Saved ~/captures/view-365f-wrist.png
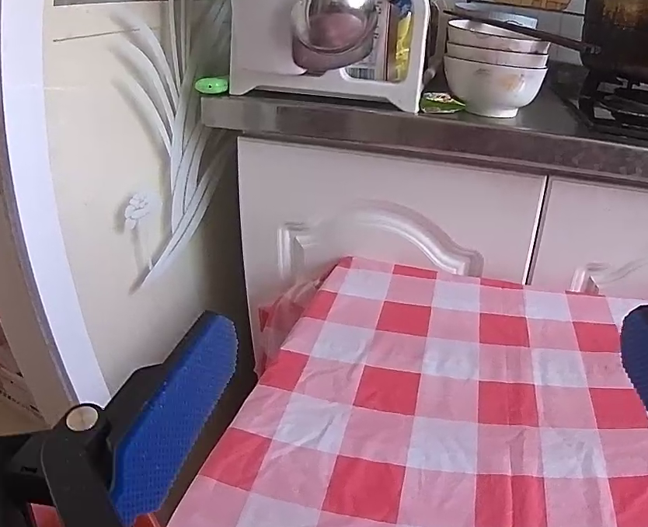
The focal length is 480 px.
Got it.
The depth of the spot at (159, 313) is 68.8 centimetres.
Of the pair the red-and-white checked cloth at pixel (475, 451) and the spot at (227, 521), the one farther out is the red-and-white checked cloth at pixel (475, 451).
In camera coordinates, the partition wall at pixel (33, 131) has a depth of 36.4 centimetres.
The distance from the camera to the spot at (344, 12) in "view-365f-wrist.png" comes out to 44.0 centimetres.
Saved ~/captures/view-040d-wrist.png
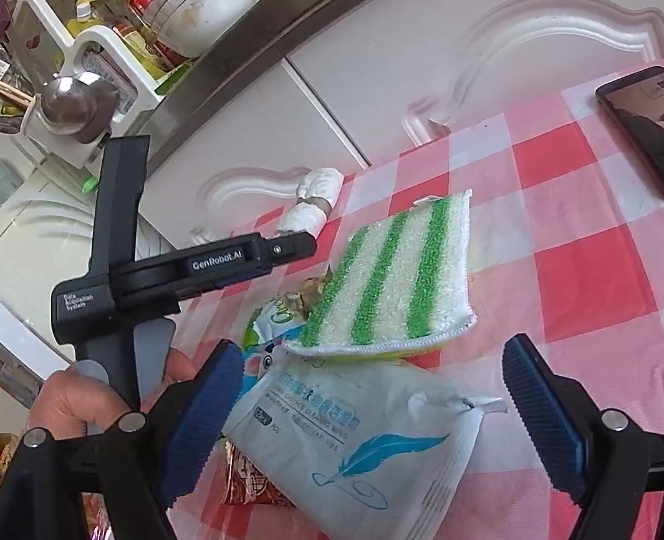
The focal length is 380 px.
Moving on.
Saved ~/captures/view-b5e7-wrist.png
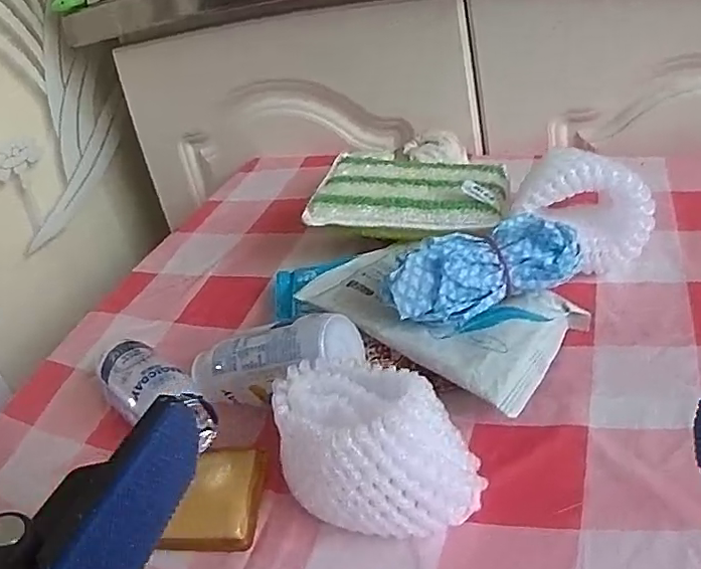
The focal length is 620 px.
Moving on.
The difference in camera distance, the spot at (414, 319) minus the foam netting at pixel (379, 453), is 8.2 centimetres.
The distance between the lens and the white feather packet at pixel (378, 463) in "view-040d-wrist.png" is 14.5 centimetres.
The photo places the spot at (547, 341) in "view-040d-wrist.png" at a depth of 15.3 centimetres.
